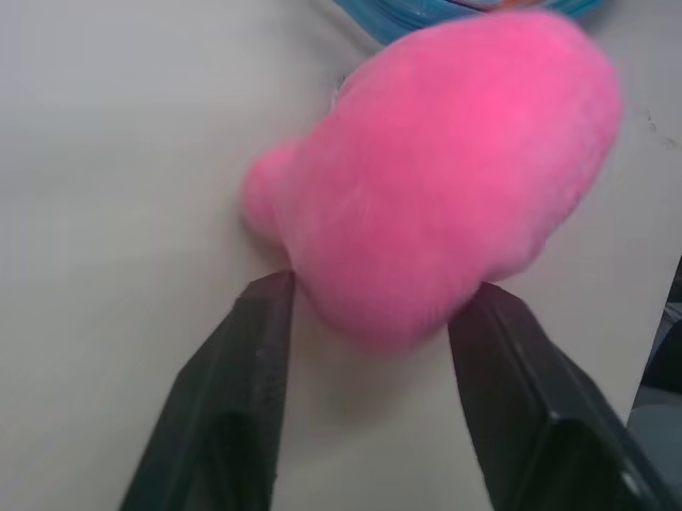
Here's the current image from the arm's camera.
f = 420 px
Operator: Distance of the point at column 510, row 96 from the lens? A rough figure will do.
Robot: ~0.08 m
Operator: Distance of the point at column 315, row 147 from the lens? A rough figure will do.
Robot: ~0.09 m
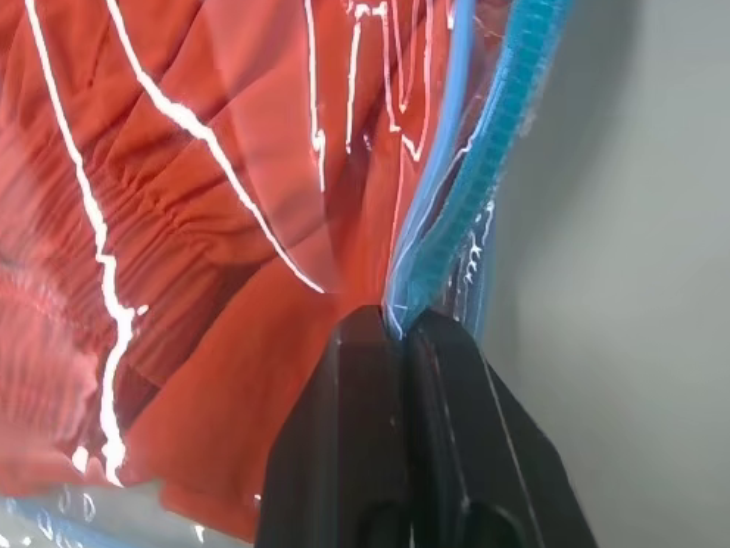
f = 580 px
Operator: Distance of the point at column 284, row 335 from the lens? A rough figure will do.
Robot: ~0.11 m
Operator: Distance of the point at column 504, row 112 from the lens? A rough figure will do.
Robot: ~0.08 m
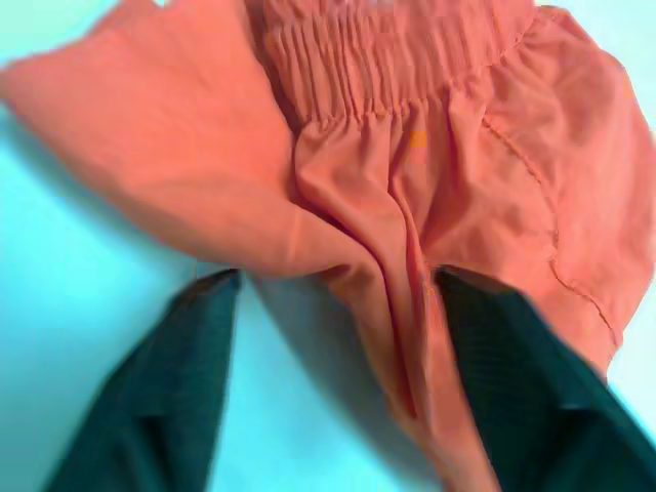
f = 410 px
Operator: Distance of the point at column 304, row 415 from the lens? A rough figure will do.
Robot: ~0.11 m
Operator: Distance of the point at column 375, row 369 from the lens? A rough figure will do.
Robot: ~0.11 m
